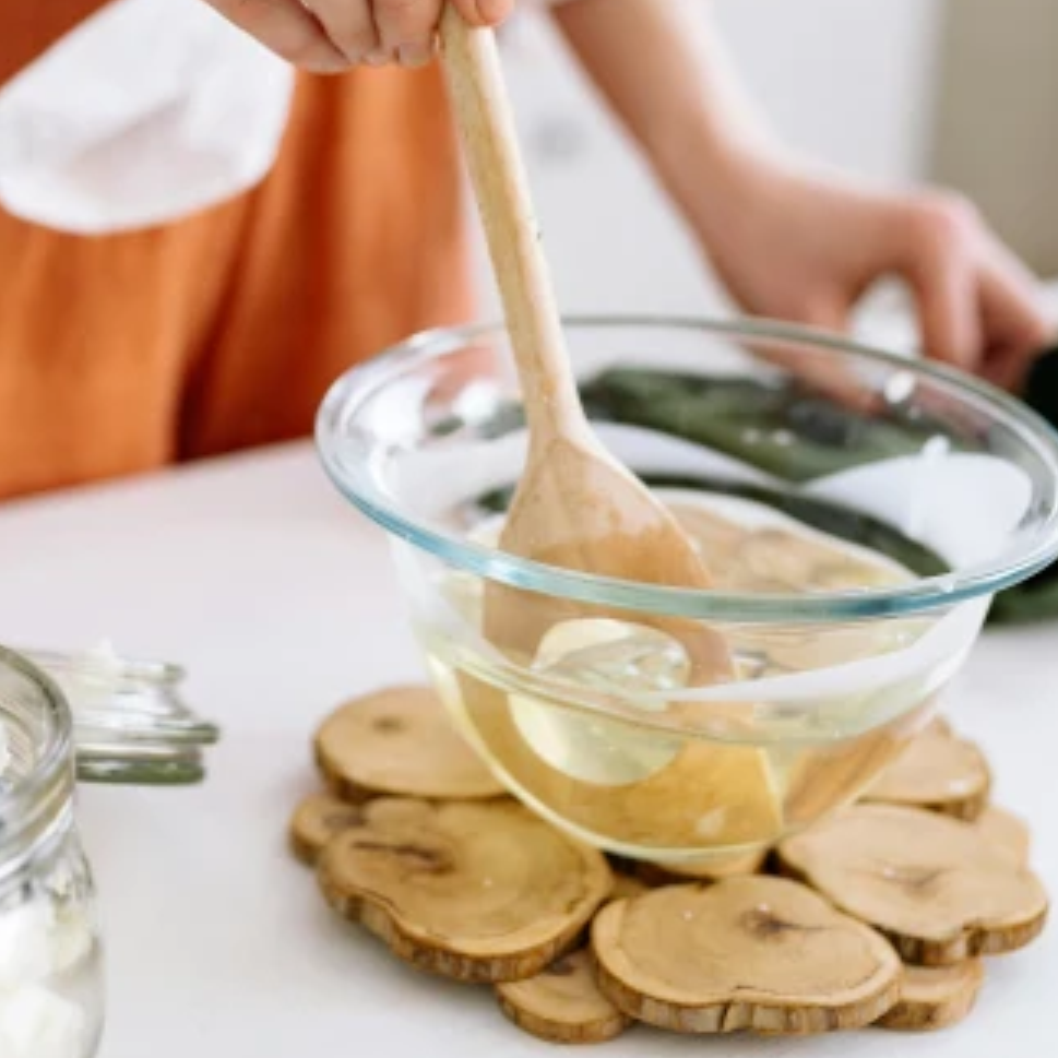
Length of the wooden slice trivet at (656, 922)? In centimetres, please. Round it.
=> Measured end to end, the wooden slice trivet at (656, 922) is approximately 17 centimetres.
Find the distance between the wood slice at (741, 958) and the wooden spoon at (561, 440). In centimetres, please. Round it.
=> In the real scene, the wood slice at (741, 958) and the wooden spoon at (561, 440) are separated by 13 centimetres, point to point.
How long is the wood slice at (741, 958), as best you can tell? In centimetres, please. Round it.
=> The longest side of the wood slice at (741, 958) is approximately 7 centimetres.
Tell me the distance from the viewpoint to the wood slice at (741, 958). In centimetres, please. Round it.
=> The depth of the wood slice at (741, 958) is 75 centimetres.
